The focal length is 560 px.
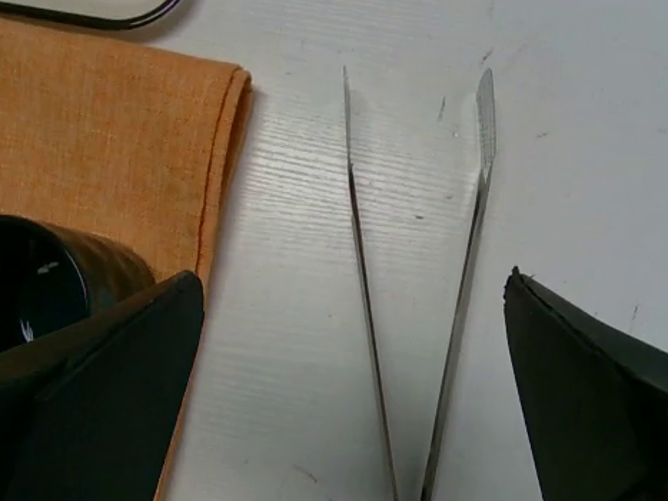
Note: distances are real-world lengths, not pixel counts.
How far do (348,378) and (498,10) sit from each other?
9.68 inches

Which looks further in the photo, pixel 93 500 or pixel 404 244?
pixel 404 244

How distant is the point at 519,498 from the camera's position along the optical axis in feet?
1.057

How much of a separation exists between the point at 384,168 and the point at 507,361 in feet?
0.447

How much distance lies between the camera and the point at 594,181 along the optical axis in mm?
332

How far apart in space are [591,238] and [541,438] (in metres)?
0.244

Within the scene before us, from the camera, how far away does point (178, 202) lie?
0.323 metres

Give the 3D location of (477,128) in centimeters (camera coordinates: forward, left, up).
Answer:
(33.7, -8.8, 7.5)

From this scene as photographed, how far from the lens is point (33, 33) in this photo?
32.9 centimetres

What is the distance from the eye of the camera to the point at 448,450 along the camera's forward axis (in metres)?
0.325

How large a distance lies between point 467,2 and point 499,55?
0.040 meters

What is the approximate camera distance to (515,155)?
33.5cm

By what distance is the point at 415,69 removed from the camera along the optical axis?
1.117 ft

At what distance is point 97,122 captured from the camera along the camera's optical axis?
0.328 metres

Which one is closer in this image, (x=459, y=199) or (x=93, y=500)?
(x=93, y=500)

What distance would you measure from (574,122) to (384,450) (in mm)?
229

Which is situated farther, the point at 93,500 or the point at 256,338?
the point at 256,338

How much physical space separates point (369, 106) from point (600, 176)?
0.488 feet

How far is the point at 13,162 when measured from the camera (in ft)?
1.099

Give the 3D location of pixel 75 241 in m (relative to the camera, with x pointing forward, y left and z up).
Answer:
(0.261, 0.116, 0.004)

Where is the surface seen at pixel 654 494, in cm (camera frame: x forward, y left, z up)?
(7.0, -4.1, -3.2)
